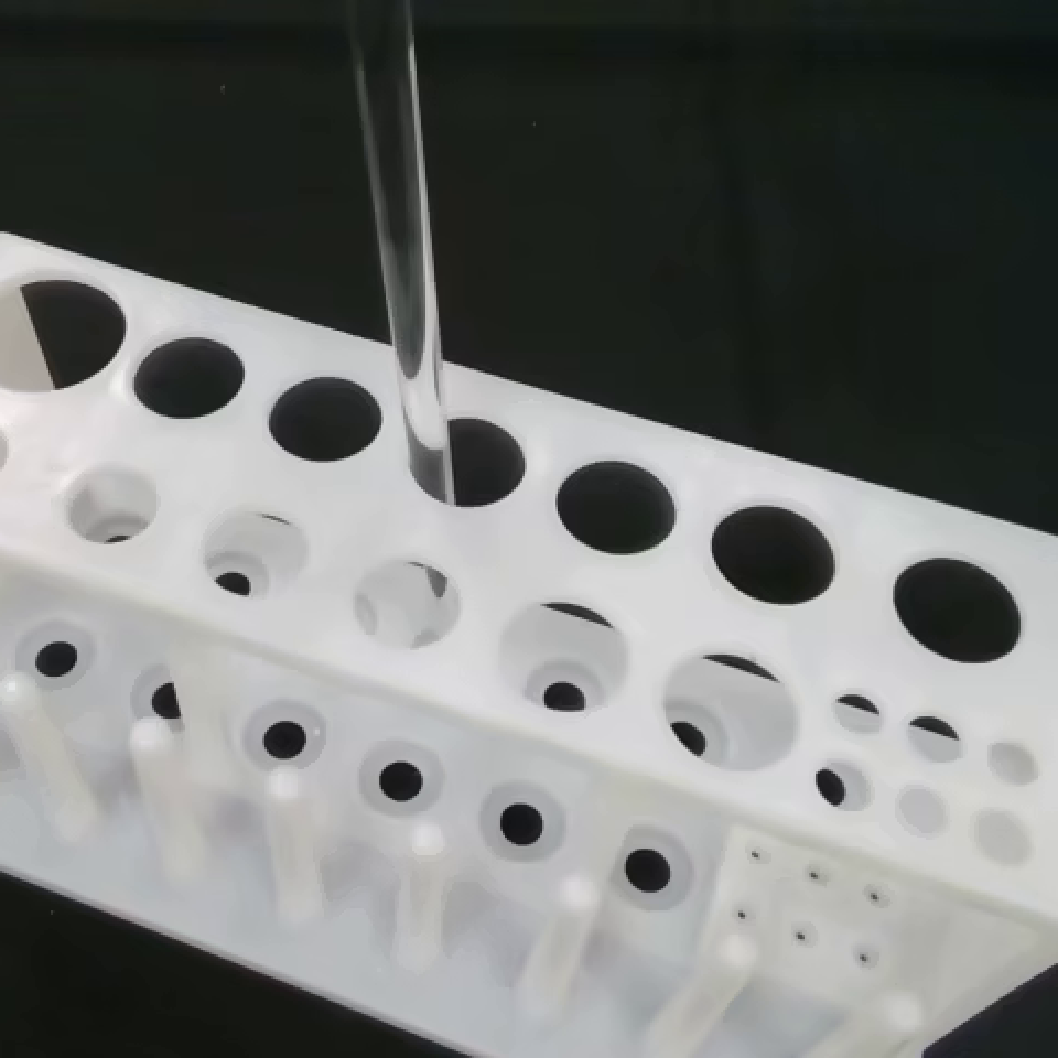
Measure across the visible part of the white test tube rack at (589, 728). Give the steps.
Actual size ≈ 13.2 cm
Edges: (361, 1011), (540, 390)
Size in the image = √((540 − 361)² + (1011 − 390)²) = 646 px
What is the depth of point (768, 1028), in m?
0.270
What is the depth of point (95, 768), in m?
0.305
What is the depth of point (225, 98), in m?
0.433
